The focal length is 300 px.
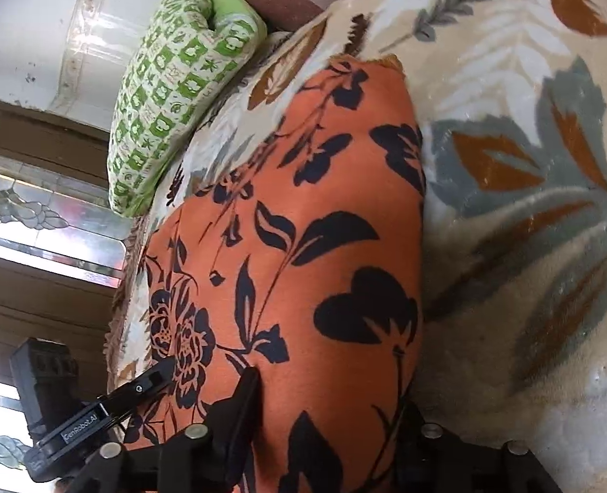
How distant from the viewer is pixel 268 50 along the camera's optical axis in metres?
0.406

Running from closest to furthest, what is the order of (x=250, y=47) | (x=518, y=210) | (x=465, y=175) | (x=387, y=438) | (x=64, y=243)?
(x=387, y=438) < (x=518, y=210) < (x=465, y=175) < (x=250, y=47) < (x=64, y=243)

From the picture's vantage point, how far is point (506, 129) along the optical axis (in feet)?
0.359

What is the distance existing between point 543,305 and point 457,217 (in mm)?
54

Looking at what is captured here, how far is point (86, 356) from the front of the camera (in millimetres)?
738

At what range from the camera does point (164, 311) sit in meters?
0.206

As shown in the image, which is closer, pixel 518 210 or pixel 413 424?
pixel 413 424

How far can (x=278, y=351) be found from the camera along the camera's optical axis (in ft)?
0.288

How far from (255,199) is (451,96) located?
123 millimetres

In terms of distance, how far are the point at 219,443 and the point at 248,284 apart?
0.068m

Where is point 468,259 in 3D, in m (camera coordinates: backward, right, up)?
(-0.107, 0.066, -0.003)

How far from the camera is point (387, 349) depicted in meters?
0.079

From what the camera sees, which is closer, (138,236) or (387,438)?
(387,438)

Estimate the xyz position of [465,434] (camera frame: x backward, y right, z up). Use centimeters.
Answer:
(-7.9, 5.9, -6.5)

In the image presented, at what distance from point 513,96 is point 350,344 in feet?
0.475

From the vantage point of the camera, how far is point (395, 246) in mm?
93

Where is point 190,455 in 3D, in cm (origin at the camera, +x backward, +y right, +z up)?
(-6.0, -3.1, -5.4)

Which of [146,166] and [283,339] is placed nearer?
[283,339]

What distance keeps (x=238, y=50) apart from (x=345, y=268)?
0.418 metres

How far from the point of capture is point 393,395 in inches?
2.94

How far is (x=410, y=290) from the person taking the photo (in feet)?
0.289

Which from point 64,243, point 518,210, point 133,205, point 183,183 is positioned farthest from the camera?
point 64,243

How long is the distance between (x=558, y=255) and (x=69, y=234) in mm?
1160
